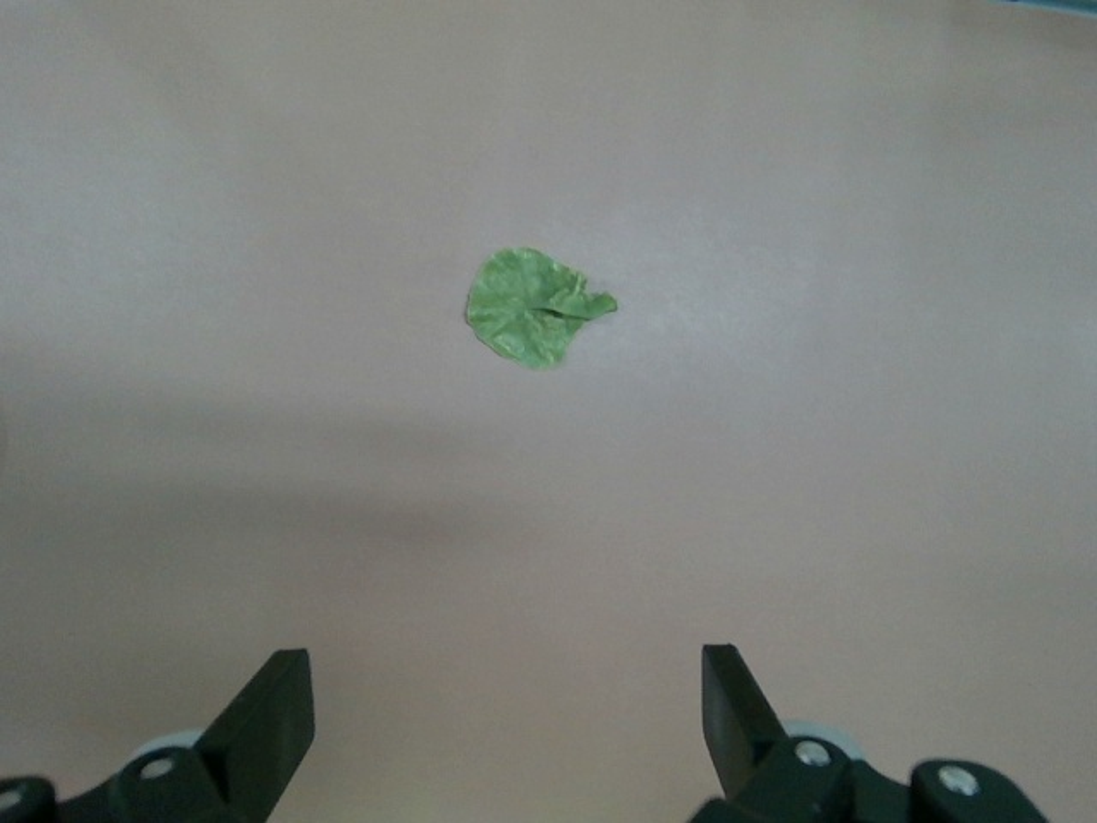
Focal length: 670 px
- the leaf depth estimate: 621 mm
- width across the leaf: 105 mm
